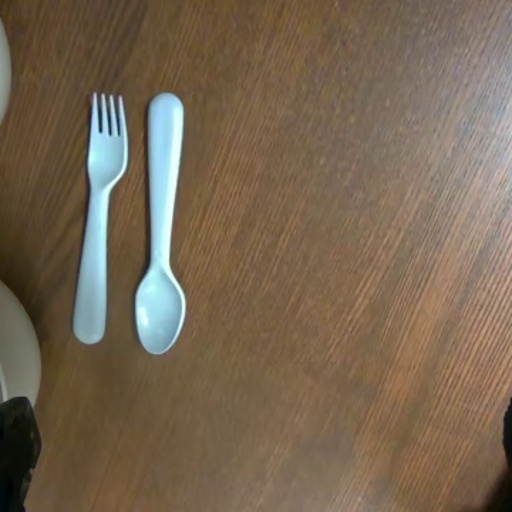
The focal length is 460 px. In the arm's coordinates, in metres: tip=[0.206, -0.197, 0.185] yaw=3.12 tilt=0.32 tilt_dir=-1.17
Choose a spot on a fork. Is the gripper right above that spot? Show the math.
Fork: pixel (107, 162)
Spot straight below the gripper: (303, 266)
Offset right in the image ≈ -0.123 m
Offset up in the image ≈ 0.064 m
Image right, in the arm's axes = (cos(yaw), sin(yaw)) = (cos(3.12), sin(3.12)) = (-1.000, 0.022)
Image up, in the arm's axes = (-sin(yaw), cos(yaw)) = (-0.022, -1.000)
Move = offset right × image right + offset up × image up = -0.123 × (-1.000, 0.022) + 0.064 × (-0.022, -1.000) = (0.122, -0.067) m
New position = tip + move = (0.206, -0.197) + (0.122, -0.067) = (0.328, -0.264) m
Distance to move = √(0.122² + (-0.067)²) = 0.139 m
Lined up (within 0.02 m)? 0.139 ≥ 0.02, so no
